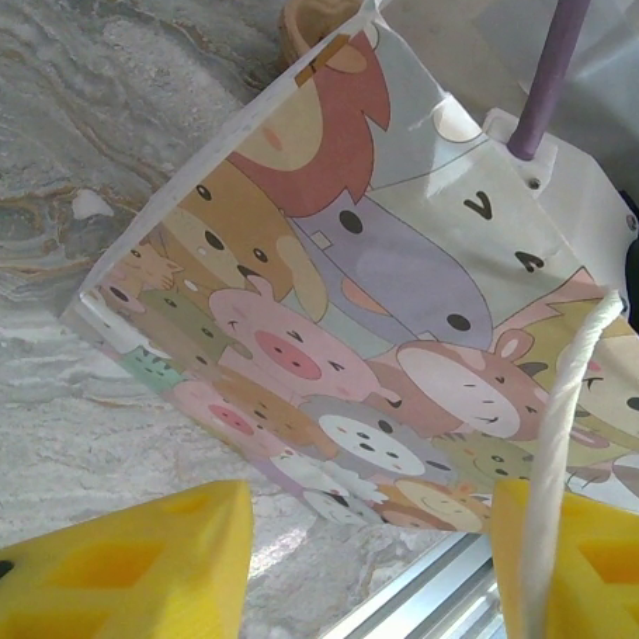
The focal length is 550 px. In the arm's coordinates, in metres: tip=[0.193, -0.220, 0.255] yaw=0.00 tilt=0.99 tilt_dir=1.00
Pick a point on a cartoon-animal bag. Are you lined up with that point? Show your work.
Cartoon-animal bag: at (348, 291)
Where the gripper would land if lowered straight down: (63, 499)
Offset right in the image ≈ 0.023 m
Offset up in the image ≈ 0.055 m
Image right, in the arm's axes = (cos(yaw), sin(yaw)) = (cos(0.00), sin(0.00)) = (1.000, 0.000)
Image up, in the arm's axes = (-sin(yaw), cos(yaw)) = (0.000, 1.000)
Move = offset right × image right + offset up × image up = 0.023 × (1.000, 0.000) + 0.055 × (0.000, 1.000) = (0.023, 0.055) m
Target = tip + move = (0.193, -0.220) + (0.023, 0.055) = (0.216, -0.165) m
Distance to move = √(0.023² + 0.055²) = 0.060 m
Lined up (within 0.02 m)? 0.060 ≥ 0.02, so no
